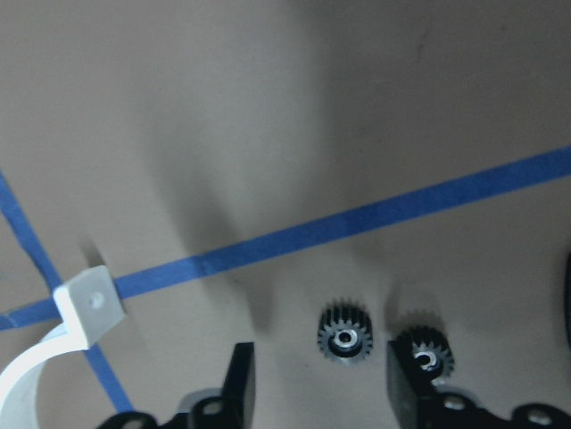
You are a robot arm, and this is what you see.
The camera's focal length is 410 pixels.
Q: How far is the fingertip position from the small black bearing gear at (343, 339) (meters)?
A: 0.014 m
